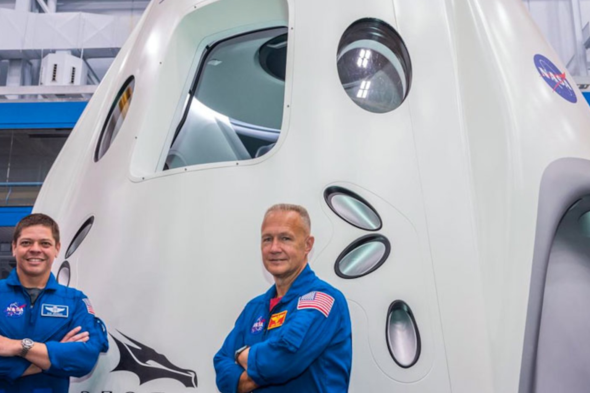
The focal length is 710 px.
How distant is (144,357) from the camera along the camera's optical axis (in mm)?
2967

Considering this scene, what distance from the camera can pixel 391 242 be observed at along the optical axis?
9.72 ft

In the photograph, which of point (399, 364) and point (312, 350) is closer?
point (312, 350)

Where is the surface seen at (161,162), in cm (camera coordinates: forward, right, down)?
(370, -70, -18)

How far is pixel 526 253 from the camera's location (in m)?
3.06

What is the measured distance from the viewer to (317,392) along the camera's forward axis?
7.84ft

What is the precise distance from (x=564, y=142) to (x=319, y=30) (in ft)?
4.15

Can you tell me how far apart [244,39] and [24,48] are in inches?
534

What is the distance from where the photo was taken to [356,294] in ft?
9.43

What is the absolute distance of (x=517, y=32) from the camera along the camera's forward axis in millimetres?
3631

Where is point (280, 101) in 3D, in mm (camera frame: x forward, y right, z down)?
(4603, -97, -620)

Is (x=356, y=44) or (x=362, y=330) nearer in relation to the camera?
(x=362, y=330)

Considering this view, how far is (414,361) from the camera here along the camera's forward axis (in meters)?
2.76

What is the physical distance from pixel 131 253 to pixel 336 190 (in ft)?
3.19

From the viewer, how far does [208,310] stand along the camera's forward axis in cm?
296

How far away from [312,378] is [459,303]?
2.57ft

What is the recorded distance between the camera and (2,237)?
1647 centimetres

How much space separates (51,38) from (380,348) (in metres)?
14.9

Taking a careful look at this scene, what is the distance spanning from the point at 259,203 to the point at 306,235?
1.78ft

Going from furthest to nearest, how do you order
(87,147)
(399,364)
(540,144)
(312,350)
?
(87,147)
(540,144)
(399,364)
(312,350)

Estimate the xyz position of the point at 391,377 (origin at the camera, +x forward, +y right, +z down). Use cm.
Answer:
(274, 37, 69)

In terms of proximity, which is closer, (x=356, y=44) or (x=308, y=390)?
(x=308, y=390)

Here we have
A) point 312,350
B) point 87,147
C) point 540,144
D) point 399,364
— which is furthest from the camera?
point 87,147
